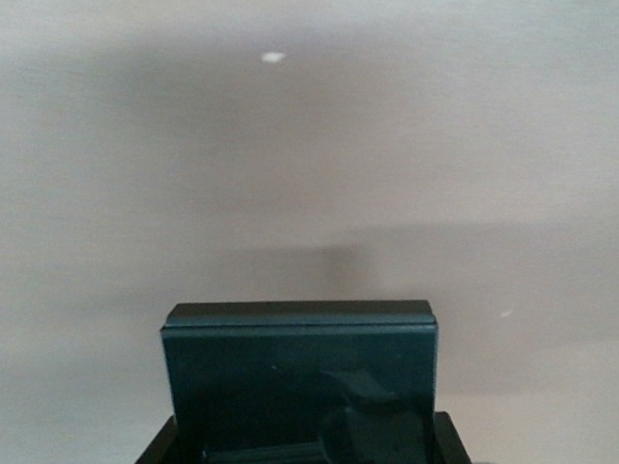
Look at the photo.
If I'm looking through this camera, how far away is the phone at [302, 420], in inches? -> 5.0 inches
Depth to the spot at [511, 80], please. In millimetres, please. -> 156 millimetres
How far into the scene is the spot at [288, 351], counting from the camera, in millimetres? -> 122 millimetres
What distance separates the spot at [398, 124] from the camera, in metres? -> 0.166 metres
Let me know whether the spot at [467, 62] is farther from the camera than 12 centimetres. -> Yep
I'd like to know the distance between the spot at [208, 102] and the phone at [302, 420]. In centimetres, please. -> 11.0 centimetres
